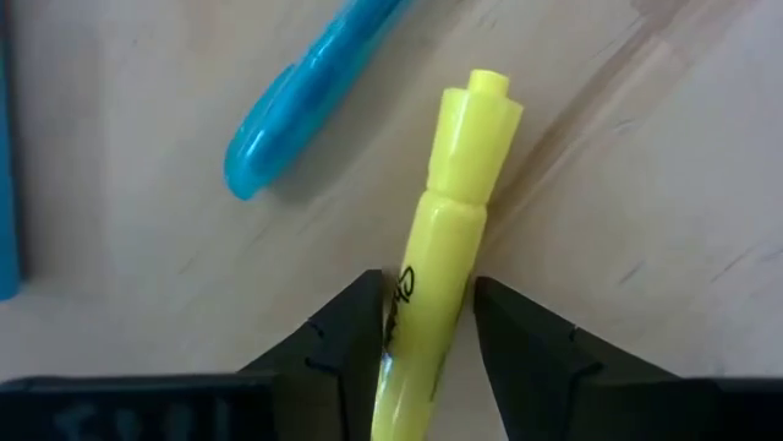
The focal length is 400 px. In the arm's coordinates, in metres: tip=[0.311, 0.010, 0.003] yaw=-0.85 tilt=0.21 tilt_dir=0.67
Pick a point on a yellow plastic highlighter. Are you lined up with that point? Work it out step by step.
Yellow plastic highlighter: pixel (447, 233)
Where the gripper would land: (431, 293)
Error right in the image: about 0.000 m
Error up in the image: about 0.021 m
Image right, in the arm's axes = (cos(yaw), sin(yaw)) = (cos(-0.85), sin(-0.85)) = (0.660, -0.751)
Image up, in the arm's axes = (-sin(yaw), cos(yaw)) = (0.751, 0.660)
Move = error right * image right + error up * image up = 0.000 * (0.660, -0.751) + 0.021 * (0.751, 0.660) = (0.016, 0.014) m
Goal = tip + move = (0.311, 0.010) + (0.016, 0.014) = (0.327, 0.024) m
Length of the move = sqrt(0.016^2 + 0.014^2) = 0.021 m
Lined up (within 0.02 m)? 0.021 >= 0.02, so no
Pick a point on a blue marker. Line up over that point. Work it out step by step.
Blue marker: pixel (294, 110)
Where the gripper would land: (431, 293)
Error right in the image: about -0.031 m
Error up in the image: about 0.046 m
Image right, in the arm's axes = (cos(yaw), sin(yaw)) = (cos(-0.85), sin(-0.85)) = (0.660, -0.751)
Image up, in the arm's axes = (-sin(yaw), cos(yaw)) = (0.751, 0.660)
Move = error right * image right + error up * image up = -0.031 * (0.660, -0.751) + 0.046 * (0.751, 0.660) = (0.014, 0.054) m
Goal = tip + move = (0.311, 0.010) + (0.014, 0.054) = (0.325, 0.064) m
Length of the move = sqrt(0.014^2 + 0.054^2) = 0.056 m
Already lined up (within 0.02 m)? 0.056 >= 0.02, so no
